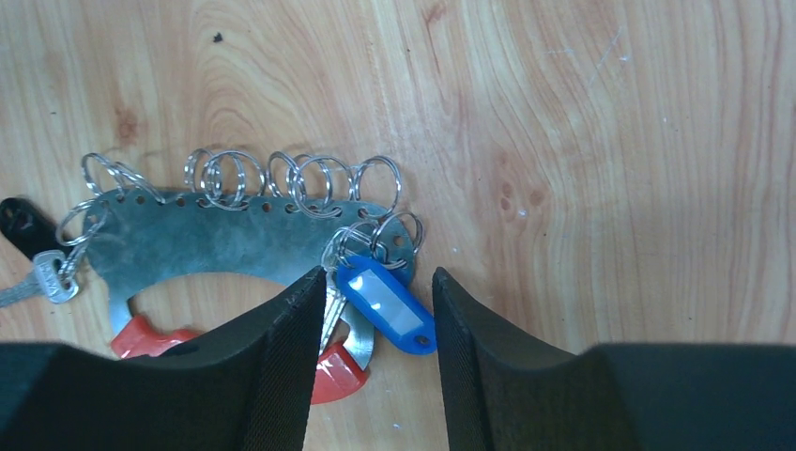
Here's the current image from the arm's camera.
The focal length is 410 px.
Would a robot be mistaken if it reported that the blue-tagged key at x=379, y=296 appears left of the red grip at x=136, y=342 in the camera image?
Yes
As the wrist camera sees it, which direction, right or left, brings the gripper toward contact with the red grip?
Left
